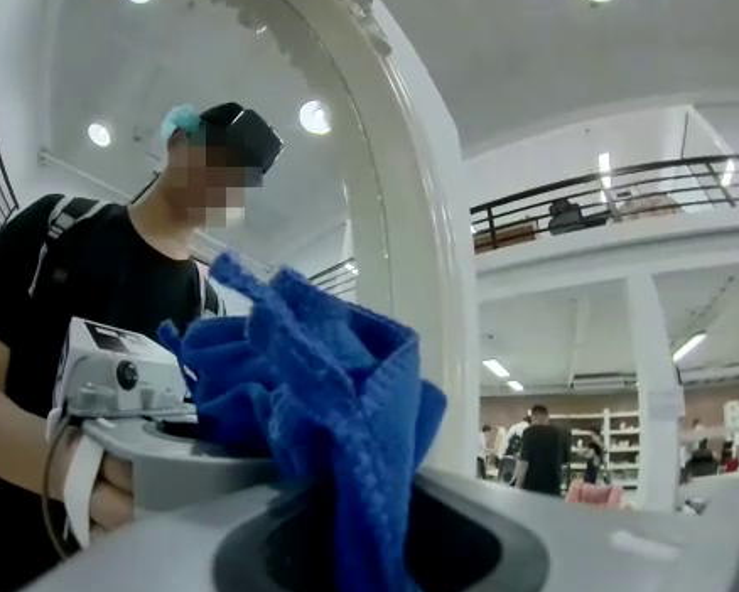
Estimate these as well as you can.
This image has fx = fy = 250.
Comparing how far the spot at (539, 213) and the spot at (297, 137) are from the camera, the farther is the spot at (297, 137).
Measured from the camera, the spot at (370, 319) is 105 mm away.
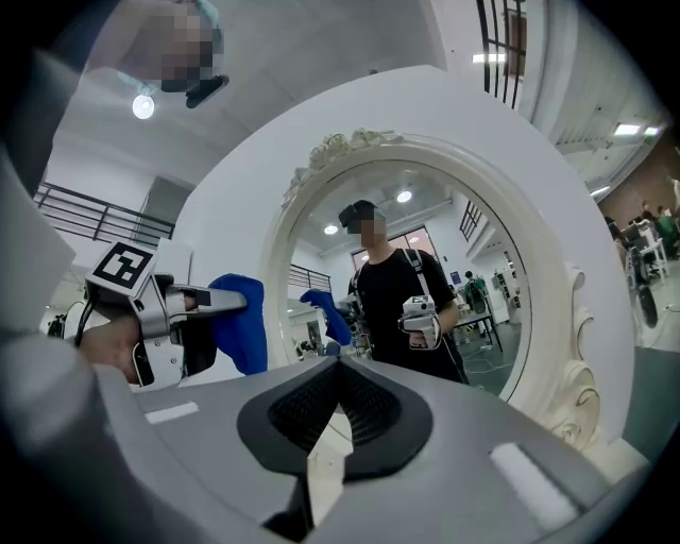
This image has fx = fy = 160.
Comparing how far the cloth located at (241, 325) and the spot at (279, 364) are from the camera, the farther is the spot at (279, 364).
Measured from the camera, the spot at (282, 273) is 378 mm away.
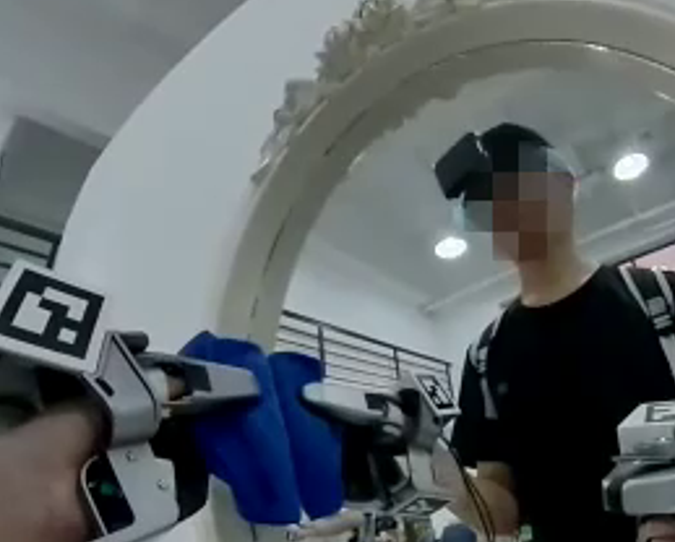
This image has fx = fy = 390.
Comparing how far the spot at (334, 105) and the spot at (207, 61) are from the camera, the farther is the spot at (207, 61).
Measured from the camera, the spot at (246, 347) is 344 mm away.
